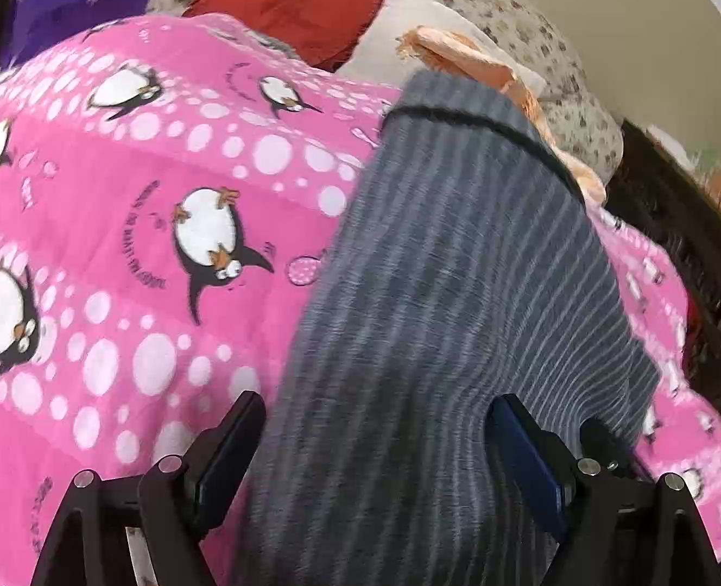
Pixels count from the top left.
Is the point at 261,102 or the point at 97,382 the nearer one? the point at 97,382
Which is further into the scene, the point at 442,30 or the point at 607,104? the point at 607,104
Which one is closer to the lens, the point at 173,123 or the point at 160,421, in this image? the point at 160,421
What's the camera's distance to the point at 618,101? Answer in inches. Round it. 26 in
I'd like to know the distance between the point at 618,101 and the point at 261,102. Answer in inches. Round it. 43 in
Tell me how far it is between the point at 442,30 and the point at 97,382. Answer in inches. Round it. 25 in
